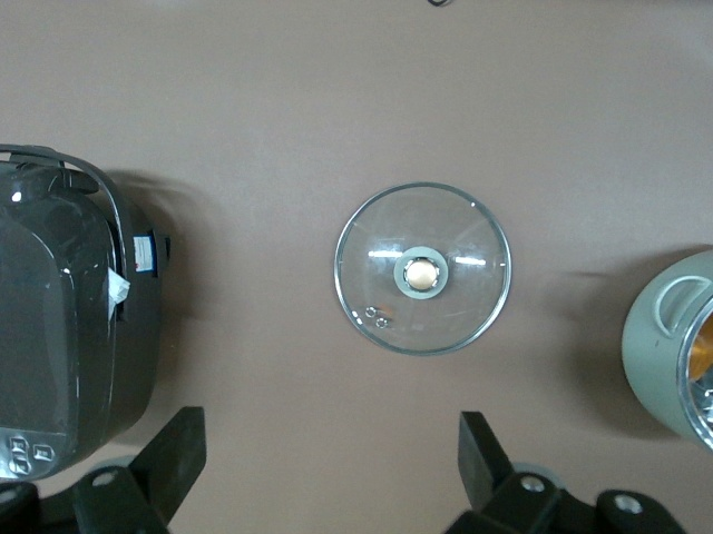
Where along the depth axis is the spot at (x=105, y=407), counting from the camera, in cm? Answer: 50.6 centimeters
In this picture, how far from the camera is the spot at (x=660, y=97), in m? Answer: 0.556 meters
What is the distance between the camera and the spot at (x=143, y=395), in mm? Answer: 591 millimeters
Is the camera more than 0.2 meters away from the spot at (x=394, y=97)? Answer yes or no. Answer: yes
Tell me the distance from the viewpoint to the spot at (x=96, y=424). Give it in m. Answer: 0.501 meters
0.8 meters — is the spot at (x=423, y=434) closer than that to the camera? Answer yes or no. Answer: yes
